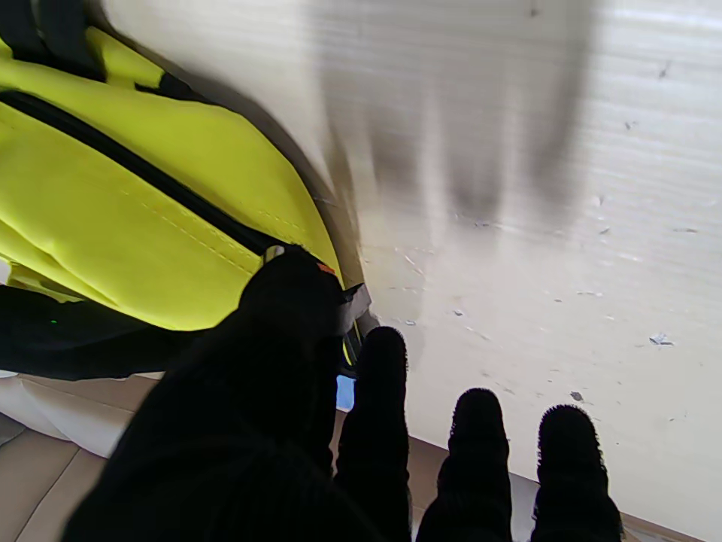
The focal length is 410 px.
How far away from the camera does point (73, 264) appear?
17.8 centimetres

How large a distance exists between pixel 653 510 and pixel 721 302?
39.0 cm

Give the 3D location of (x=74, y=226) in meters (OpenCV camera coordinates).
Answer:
(-0.121, -0.019, 0.178)

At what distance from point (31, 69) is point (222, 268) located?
127 mm

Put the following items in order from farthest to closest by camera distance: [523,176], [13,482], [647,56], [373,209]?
[13,482], [373,209], [523,176], [647,56]

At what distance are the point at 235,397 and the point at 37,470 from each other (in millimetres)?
819

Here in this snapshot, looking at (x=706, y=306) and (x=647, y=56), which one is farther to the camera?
(x=706, y=306)

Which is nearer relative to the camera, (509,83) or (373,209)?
(509,83)

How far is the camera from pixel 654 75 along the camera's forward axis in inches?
4.70

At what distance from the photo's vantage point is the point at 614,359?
239mm

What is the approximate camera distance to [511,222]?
188 millimetres

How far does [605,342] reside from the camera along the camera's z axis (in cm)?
23.0

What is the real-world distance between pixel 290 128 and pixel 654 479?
427mm

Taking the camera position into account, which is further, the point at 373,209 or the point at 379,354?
the point at 373,209

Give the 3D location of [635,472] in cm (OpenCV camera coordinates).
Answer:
(25.4, 18.5, 36.2)

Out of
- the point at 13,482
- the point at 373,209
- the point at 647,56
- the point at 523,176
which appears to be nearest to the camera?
the point at 647,56

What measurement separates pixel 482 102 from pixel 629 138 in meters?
0.051

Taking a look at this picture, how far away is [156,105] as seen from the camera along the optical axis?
0.179 m

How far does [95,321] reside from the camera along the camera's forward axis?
0.754 ft

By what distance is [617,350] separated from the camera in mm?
231

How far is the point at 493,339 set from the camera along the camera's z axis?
276 millimetres

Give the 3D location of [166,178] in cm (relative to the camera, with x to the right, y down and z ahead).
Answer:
(-8.2, -3.9, 17.8)
